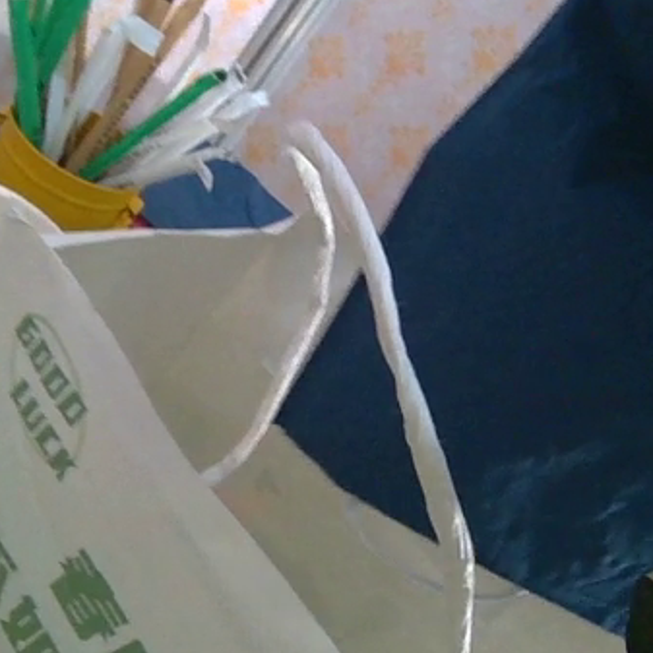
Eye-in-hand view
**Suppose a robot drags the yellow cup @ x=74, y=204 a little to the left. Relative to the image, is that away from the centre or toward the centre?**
Away from the centre.

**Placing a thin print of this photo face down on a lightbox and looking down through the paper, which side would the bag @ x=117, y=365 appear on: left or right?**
Right.

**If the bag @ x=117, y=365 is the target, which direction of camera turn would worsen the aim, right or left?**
Right.

